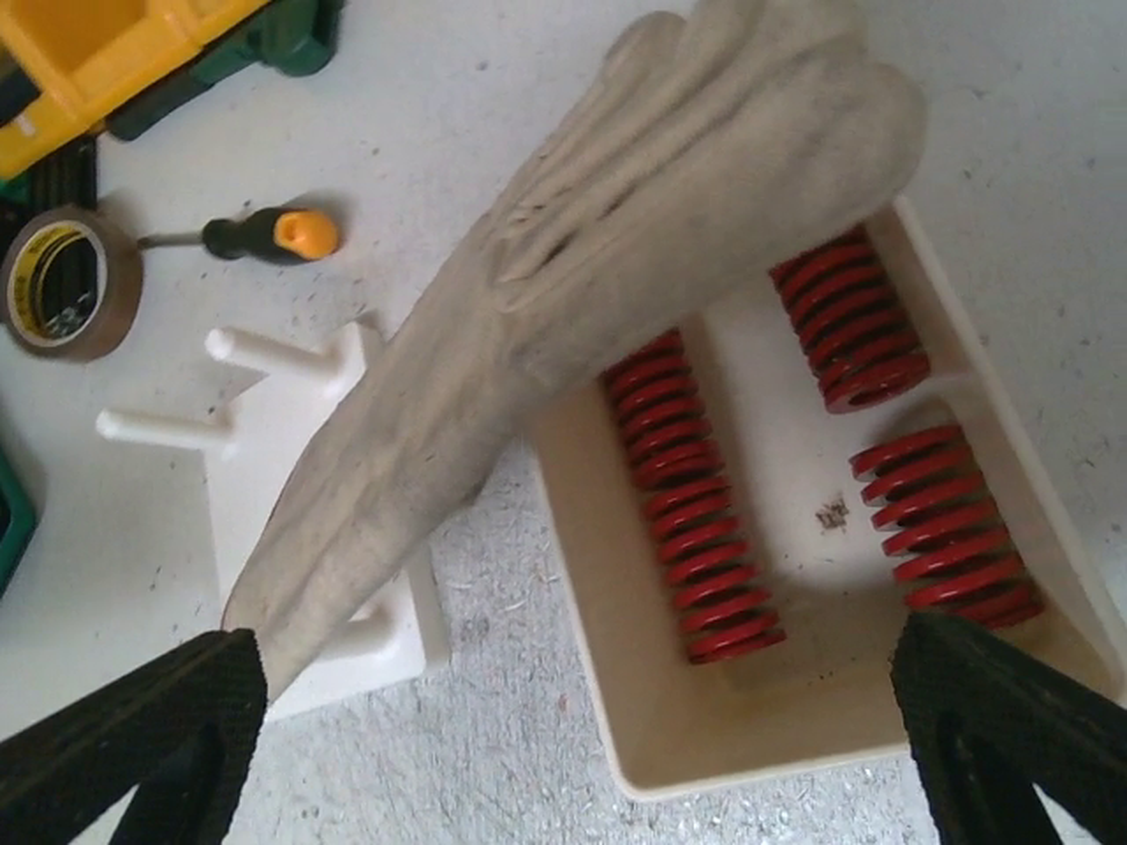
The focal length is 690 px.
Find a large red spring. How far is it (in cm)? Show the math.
Location: (675, 458)
Edges: (645, 514), (728, 485)
Size in pixels = sqrt((728 - 645)^2 + (514 - 485)^2) = 88 px
Physical size: about 2.6 cm
Depth = focal length * physical size / size in pixels = 690 * 2.6 / 88 = 20.4 cm
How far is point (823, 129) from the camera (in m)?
0.107
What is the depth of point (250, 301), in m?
0.372
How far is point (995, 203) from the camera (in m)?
0.199
